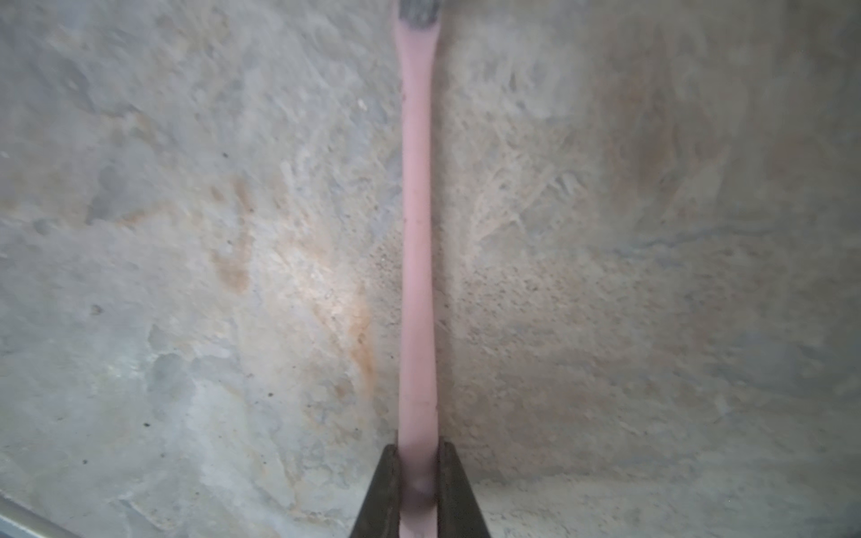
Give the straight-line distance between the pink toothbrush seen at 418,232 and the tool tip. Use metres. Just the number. 0.066
